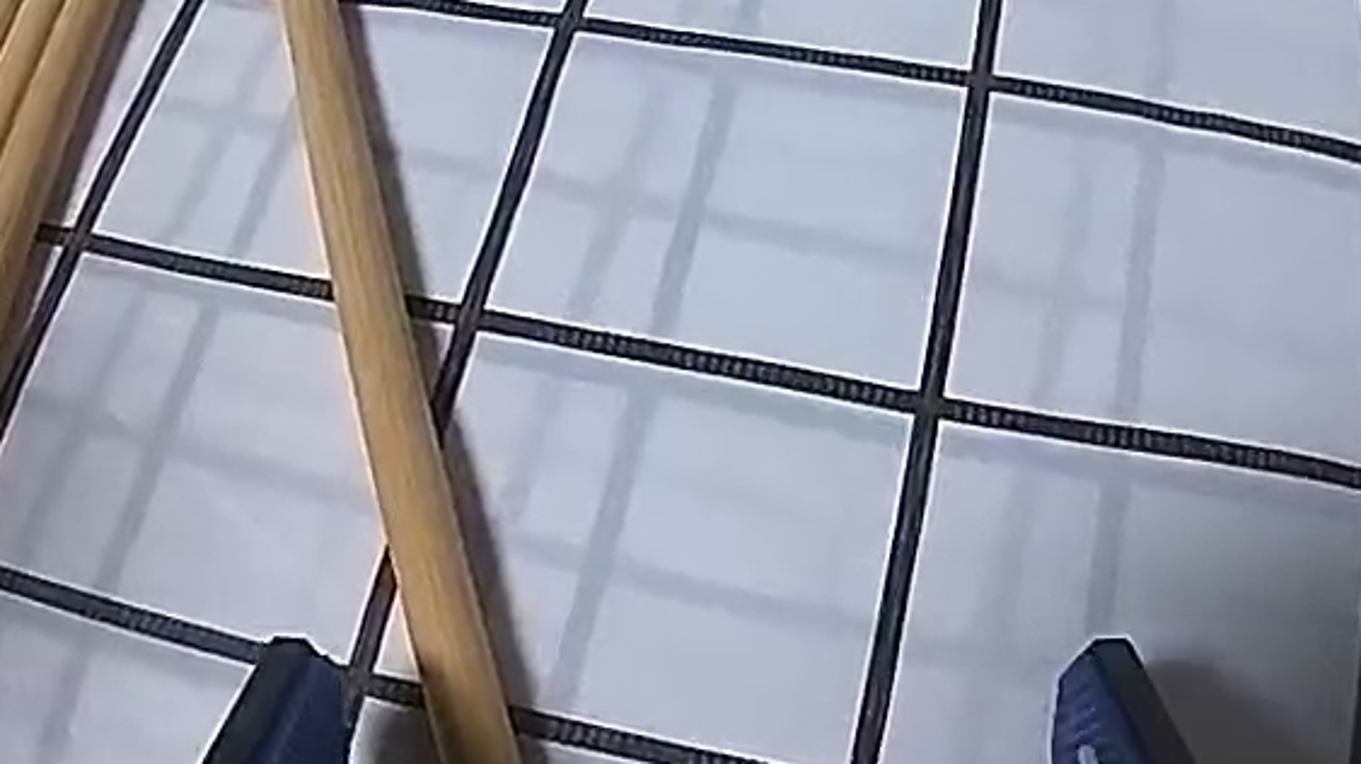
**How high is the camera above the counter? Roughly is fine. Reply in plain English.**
It's 13 centimetres up.

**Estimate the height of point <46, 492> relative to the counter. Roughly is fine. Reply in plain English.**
It's 0 centimetres up.

